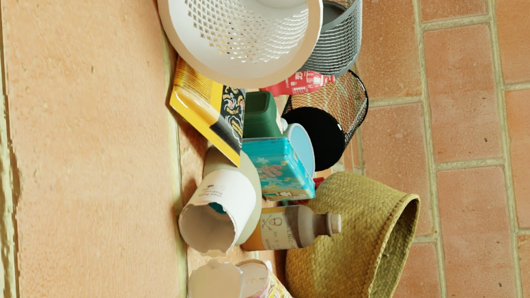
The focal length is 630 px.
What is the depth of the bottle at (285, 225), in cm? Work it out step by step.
Edge pixels: (252, 233), (341, 228)
Physical span ~ 14.1 cm
Span in the image = sqrt((341 - 252)**2 + (233 - 228)**2) = 89 px
Depth = focal length * physical span / span in the image = 630 * 14.1 / 89 = 99.8 cm
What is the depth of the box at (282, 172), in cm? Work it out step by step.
Edge pixels: (244, 139), (314, 196)
Physical span ~ 15.3 cm
Span in the image = sqrt((314 - 244)**2 + (196 - 139)**2) = 90 px
Depth = focal length * physical span / span in the image = 630 * 15.3 / 90 = 107.1 cm
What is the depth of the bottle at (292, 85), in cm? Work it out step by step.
Edge pixels: (259, 89), (334, 78)
Physical span ~ 14.4 cm
Span in the image = sqrt((334 - 259)**2 + (89 - 78)**2) = 76 px
Depth = focal length * physical span / span in the image = 630 * 14.4 / 76 = 119.4 cm
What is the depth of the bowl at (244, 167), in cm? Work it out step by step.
Edge pixels: (209, 144), (254, 229)
Physical span ~ 13.9 cm
Span in the image = sqrt((254 - 209)**2 + (229 - 144)**2) = 96 px
Depth = focal length * physical span / span in the image = 630 * 13.9 / 96 = 91.2 cm
